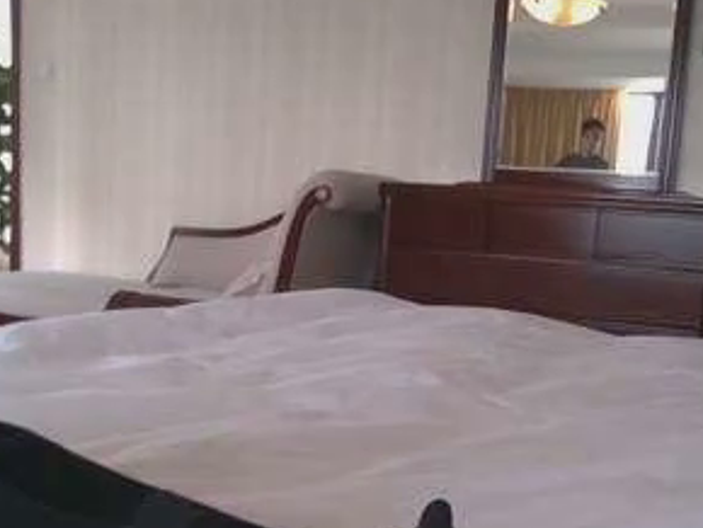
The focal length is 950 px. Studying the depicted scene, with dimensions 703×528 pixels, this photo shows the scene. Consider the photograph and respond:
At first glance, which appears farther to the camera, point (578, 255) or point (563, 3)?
point (563, 3)

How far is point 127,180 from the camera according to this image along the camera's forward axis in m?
4.399

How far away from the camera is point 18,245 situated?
4680 millimetres

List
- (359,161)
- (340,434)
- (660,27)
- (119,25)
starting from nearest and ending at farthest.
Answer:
(340,434) → (660,27) → (359,161) → (119,25)

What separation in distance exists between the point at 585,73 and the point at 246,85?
4.701 ft

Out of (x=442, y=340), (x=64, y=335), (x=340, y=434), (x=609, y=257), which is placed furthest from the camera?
(x=609, y=257)

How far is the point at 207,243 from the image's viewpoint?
4.104 meters

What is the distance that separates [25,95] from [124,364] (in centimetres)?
399.3

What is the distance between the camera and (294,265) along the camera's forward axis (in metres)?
3.228

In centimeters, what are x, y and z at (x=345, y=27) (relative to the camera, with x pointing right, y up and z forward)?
(-2.1, 93.2, 392.3)

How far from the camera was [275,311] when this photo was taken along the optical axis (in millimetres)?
1428

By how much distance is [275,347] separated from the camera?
3.680 feet

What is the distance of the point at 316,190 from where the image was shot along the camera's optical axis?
315.2cm

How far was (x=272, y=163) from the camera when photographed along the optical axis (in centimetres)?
408.5

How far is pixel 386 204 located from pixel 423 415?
258.2cm

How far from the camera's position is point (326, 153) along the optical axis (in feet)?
13.008

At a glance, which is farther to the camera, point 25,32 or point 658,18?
point 25,32

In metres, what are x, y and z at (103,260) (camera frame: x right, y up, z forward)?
(-1.150, 0.007, 4.470)

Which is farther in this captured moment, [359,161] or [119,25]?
[119,25]

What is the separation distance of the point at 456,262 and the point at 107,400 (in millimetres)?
2543

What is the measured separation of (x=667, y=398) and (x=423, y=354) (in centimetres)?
29.1

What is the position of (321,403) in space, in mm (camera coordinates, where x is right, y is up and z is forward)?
(-26, -122, 819)

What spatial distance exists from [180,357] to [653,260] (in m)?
2.242
